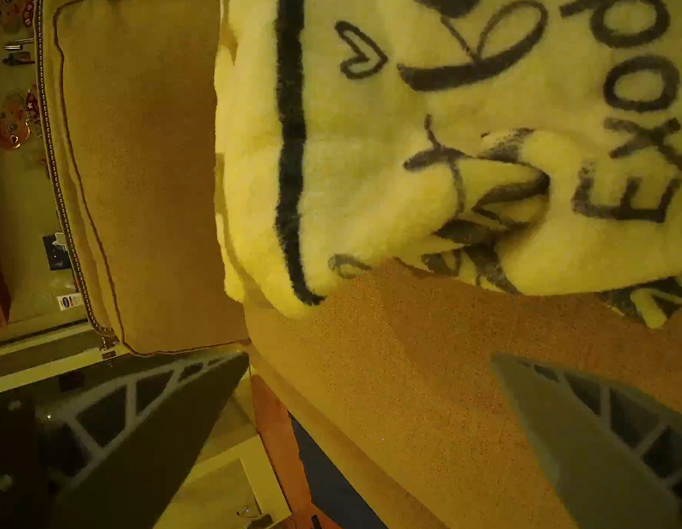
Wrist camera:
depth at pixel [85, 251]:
76 centimetres
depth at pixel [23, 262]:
179 centimetres
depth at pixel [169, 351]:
73 centimetres
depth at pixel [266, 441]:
318 centimetres
